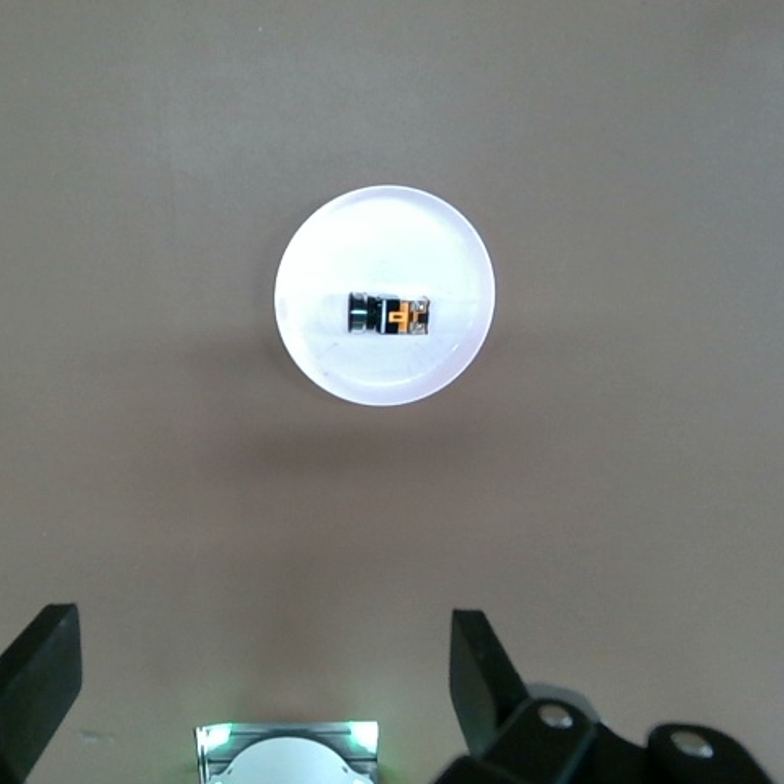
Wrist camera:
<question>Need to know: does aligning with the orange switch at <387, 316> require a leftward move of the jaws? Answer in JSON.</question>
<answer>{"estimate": false}</answer>
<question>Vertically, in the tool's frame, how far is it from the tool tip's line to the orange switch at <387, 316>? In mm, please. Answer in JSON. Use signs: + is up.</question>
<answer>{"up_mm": 83}</answer>
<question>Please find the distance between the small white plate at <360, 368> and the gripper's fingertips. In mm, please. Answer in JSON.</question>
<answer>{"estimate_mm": 412}</answer>
